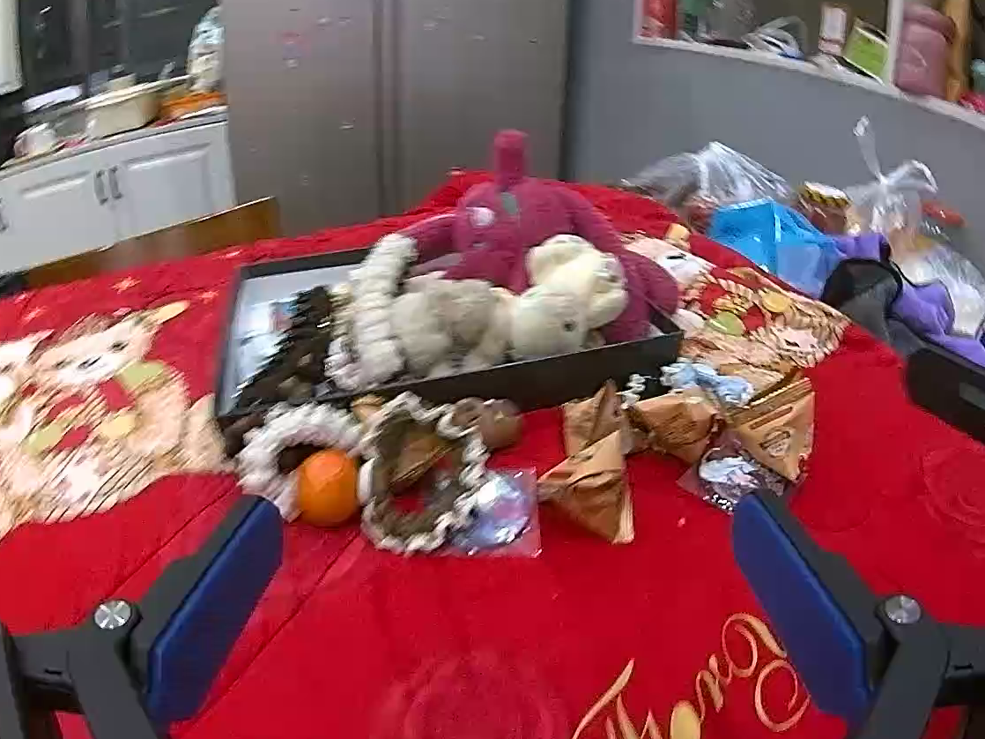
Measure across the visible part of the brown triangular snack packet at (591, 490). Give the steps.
Physical size ≈ 4.6 cm
Edges: (539, 497), (629, 486)
Size in pixels = sqrt((629 - 539)^2 + (497 - 486)^2) = 91 px
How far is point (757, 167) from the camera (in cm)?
69.2
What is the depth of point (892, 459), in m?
0.30
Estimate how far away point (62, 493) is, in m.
0.25
